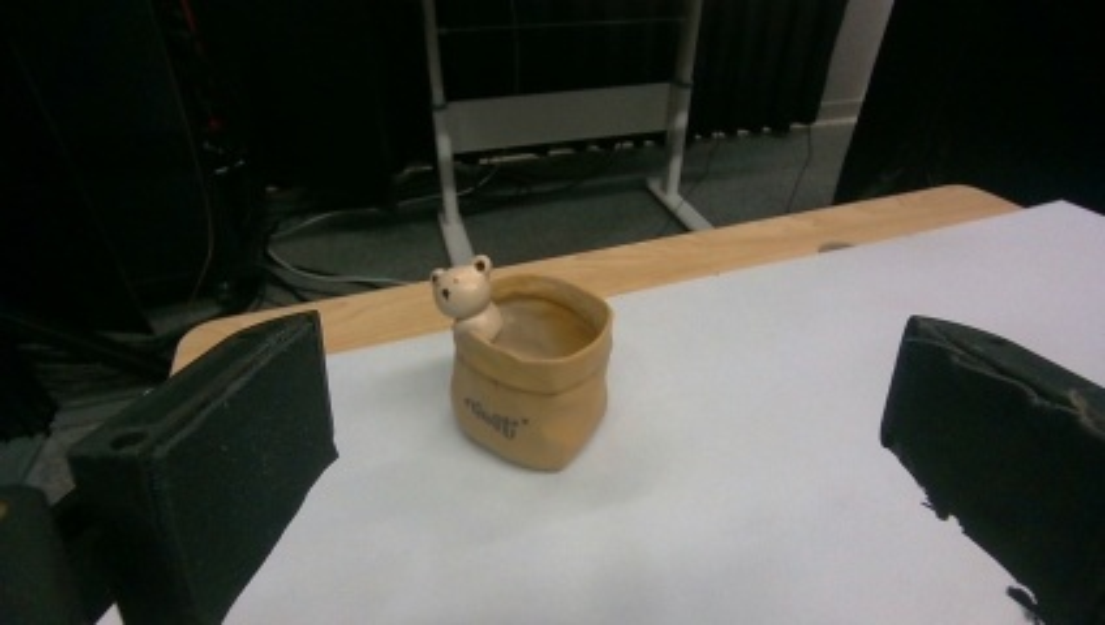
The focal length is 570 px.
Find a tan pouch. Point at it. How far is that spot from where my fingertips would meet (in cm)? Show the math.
Where the fingertips would meet: pixel (600, 351), depth ≈ 11.4 cm
Tan pouch: pixel (530, 376), depth ≈ 25.5 cm
Forward = object depth - fingertip depth = 25.5 - 11.4 = 14.1 cm
Right of the fingertips ≈ -2.0 cm
Down from the fingertips ≈ 2.0 cm
Straight-line distance = √(forward² + right² + down²) = √(14.1² + (-2.0)² + 2.0²) = 14.4 cm
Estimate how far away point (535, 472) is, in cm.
29.6
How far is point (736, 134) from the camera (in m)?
2.413
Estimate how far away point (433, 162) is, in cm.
196.6
